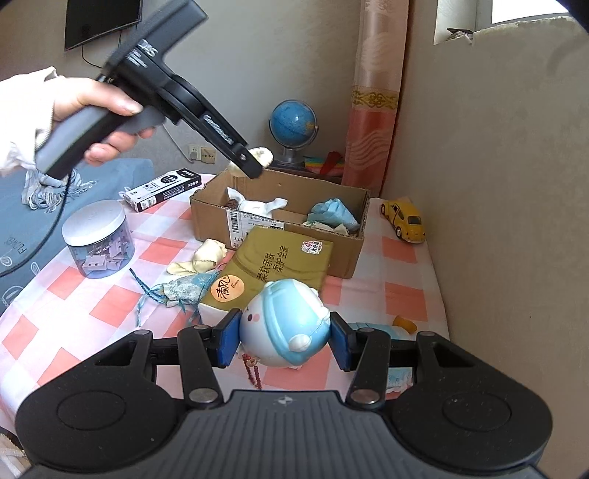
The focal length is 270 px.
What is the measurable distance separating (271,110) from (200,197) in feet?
3.437

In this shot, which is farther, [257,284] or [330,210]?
[330,210]

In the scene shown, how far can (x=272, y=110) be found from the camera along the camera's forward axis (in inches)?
47.48

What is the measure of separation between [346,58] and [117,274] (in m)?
1.228

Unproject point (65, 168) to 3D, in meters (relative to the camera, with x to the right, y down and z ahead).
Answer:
(-0.182, -0.069, 0.163)

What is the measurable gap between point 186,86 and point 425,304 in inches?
13.50

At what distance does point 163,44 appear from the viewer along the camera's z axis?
0.455 feet

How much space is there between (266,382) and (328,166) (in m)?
1.061

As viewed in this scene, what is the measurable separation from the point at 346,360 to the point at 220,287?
0.161 metres

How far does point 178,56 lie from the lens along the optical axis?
42.50 inches

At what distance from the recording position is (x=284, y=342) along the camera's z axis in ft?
0.367

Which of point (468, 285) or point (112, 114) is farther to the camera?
point (468, 285)

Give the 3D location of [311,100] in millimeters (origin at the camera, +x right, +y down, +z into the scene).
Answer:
(120, -712, 1143)

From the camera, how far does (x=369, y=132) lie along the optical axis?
80.5 cm

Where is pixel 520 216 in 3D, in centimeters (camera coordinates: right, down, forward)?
(21.5, -3.4, 18.2)

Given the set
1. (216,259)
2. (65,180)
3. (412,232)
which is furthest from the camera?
(65,180)

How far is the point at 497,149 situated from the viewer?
0.726ft

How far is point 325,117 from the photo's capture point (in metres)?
1.179

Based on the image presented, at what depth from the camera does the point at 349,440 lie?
0.142 feet

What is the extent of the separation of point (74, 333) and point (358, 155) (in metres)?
0.889

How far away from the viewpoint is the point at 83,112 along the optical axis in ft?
0.496

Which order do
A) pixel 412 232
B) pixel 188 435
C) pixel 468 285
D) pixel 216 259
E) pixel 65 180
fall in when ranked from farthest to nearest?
pixel 65 180, pixel 412 232, pixel 216 259, pixel 468 285, pixel 188 435

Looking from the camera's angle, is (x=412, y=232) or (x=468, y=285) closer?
(x=468, y=285)
